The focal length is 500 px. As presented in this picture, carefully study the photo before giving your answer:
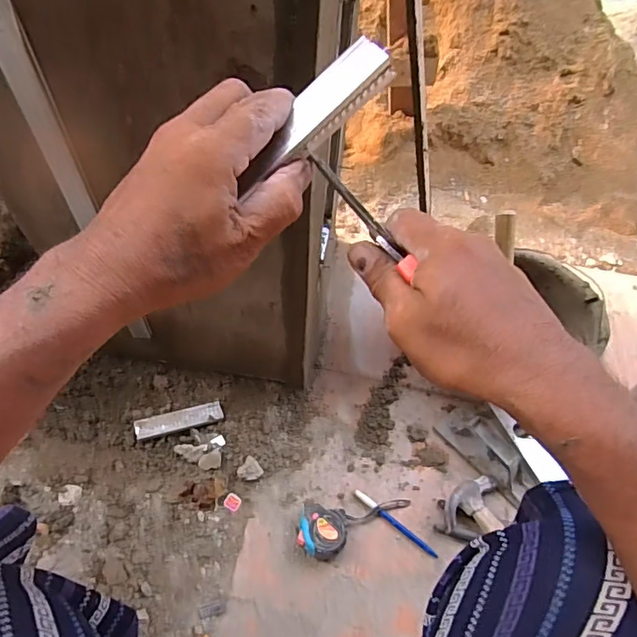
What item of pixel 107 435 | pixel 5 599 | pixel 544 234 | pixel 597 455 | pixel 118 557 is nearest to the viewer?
pixel 597 455

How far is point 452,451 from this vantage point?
81.9 centimetres

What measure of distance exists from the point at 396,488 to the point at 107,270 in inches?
25.52

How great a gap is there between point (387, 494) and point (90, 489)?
445 millimetres

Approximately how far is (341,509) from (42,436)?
458 millimetres

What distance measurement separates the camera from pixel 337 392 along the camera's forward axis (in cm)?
87.7

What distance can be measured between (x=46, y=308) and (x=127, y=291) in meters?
0.038

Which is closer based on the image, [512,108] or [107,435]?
[107,435]

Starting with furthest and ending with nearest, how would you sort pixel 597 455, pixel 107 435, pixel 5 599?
pixel 107 435 → pixel 5 599 → pixel 597 455

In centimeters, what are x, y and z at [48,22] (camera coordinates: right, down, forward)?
(-21.5, -23.4, 40.7)

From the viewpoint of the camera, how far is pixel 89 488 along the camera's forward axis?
0.686 metres

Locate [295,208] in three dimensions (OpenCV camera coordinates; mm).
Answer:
(-13, -61, 282)

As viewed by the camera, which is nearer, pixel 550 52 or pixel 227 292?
pixel 227 292

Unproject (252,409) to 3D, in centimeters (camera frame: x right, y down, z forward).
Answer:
(-11.1, 15.3, 81.9)

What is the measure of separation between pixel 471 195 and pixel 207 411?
2.796ft

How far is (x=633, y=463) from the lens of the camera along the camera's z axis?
0.235 metres

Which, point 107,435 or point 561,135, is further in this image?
point 561,135

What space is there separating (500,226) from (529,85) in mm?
647

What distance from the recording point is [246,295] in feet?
2.231

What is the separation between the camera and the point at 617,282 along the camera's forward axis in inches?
43.18

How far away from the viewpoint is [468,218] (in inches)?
47.69

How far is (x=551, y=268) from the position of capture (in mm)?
888

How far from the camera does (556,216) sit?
4.072 ft
